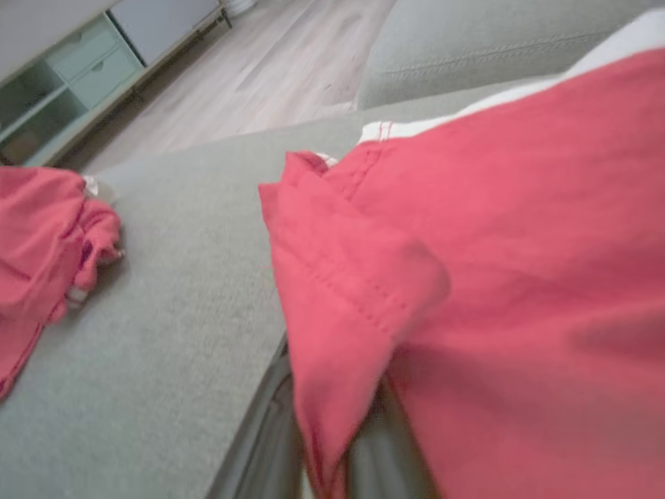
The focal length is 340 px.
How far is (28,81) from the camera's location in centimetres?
167.0

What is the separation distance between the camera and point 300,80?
1442 mm

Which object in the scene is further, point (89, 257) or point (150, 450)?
point (89, 257)

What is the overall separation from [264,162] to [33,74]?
210.6 centimetres

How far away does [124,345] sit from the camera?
195 mm

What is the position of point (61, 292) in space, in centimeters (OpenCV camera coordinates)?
(-18.3, 2.9, 22.1)

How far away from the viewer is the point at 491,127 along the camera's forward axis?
0.470 feet

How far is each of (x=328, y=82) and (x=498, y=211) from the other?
1349 millimetres

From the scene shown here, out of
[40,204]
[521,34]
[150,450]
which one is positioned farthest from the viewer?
[521,34]

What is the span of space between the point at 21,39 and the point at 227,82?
44.51 inches

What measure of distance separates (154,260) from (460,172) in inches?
8.26

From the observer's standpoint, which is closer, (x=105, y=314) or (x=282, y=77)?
(x=105, y=314)

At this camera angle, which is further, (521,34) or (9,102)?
(9,102)

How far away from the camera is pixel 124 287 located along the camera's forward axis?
23.4 centimetres

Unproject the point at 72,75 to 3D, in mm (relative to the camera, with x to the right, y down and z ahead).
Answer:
(-1293, -865, 1685)

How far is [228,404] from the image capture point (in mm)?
144

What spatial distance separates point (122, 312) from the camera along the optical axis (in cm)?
21.6

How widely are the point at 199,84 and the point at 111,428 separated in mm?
2170

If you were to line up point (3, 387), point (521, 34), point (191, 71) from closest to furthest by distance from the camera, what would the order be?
point (3, 387) < point (521, 34) < point (191, 71)

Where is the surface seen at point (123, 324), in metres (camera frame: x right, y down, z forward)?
(-0.132, 0.047, 0.208)

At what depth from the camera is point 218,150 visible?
355 mm

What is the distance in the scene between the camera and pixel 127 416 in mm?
161

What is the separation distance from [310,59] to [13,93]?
1.472m
